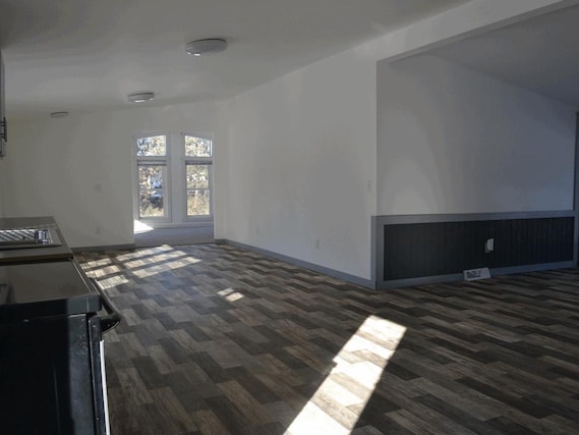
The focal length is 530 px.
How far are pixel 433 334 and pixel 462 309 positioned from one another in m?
0.93

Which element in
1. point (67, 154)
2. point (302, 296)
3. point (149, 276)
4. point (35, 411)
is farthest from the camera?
point (67, 154)

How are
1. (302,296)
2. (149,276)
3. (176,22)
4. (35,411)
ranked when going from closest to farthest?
(35,411) < (176,22) < (302,296) < (149,276)

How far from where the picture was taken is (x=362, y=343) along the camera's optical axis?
382 centimetres

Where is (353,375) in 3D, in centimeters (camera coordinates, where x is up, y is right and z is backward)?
(-95, 39, -321)

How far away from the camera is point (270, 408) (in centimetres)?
277

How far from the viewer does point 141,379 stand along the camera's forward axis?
3169mm

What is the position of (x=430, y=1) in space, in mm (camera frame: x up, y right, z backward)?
(1686, 1105, -4139)

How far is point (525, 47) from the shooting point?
210 inches

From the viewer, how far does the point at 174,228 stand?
12.7 meters

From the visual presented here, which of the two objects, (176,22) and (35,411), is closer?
(35,411)

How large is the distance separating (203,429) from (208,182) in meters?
11.4

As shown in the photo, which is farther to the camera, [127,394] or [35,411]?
[127,394]

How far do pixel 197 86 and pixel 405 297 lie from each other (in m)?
3.92

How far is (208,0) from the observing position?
11.3 feet

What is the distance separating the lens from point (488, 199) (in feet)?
21.0

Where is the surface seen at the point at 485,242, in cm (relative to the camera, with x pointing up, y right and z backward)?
(-31, 238, -639)

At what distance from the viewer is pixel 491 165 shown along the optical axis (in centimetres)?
637

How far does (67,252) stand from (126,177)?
695 cm

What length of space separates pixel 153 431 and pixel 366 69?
4.26 metres

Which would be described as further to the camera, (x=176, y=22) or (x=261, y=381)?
(x=176, y=22)

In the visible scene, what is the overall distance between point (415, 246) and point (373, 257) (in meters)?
0.59

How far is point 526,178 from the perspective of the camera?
22.1 ft
